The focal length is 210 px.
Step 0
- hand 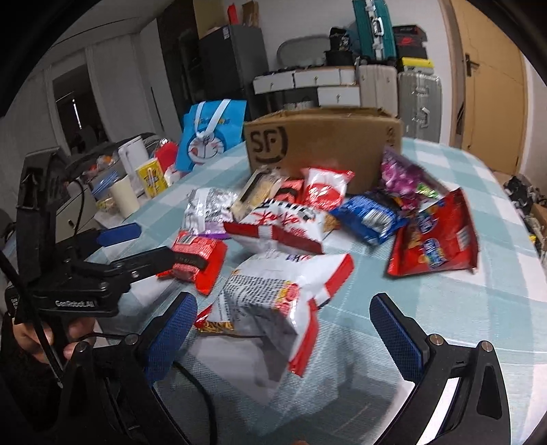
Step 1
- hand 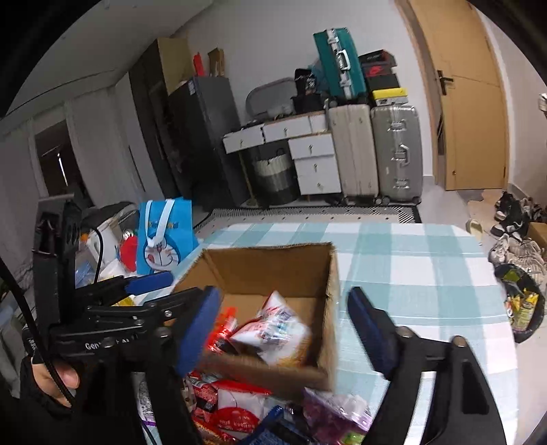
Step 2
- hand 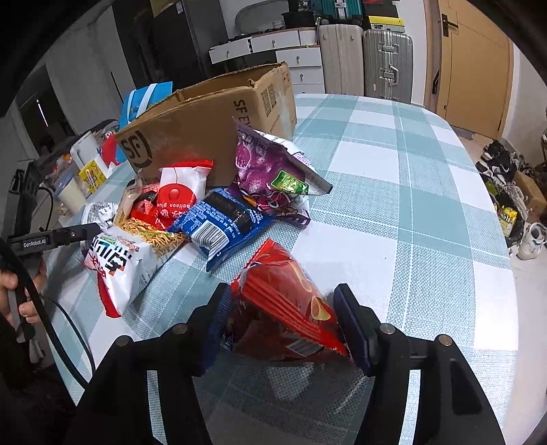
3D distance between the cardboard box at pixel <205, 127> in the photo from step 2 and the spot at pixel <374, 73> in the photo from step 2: 181.5 centimetres.
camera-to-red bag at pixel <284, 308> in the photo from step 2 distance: 9.1 centimetres.
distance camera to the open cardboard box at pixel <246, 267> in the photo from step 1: 32.2 centimetres.
